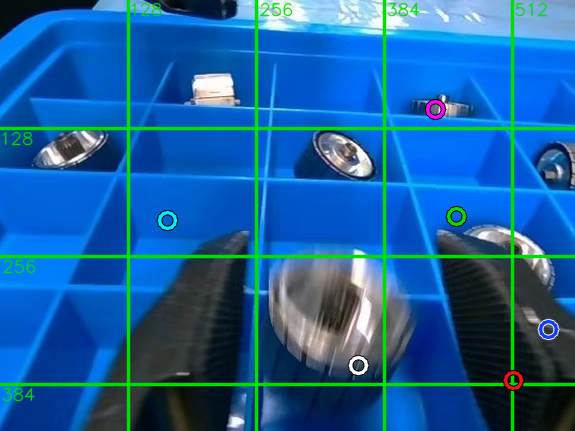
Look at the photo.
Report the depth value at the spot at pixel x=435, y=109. About 20.5cm.
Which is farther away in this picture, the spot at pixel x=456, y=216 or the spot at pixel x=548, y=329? The spot at pixel x=456, y=216.
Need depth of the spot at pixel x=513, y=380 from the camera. About 6.8cm.
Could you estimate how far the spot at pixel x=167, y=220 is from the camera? About 16.0cm.
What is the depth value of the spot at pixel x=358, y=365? About 9.1cm.
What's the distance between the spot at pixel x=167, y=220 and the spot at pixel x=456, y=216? About 11.1cm.
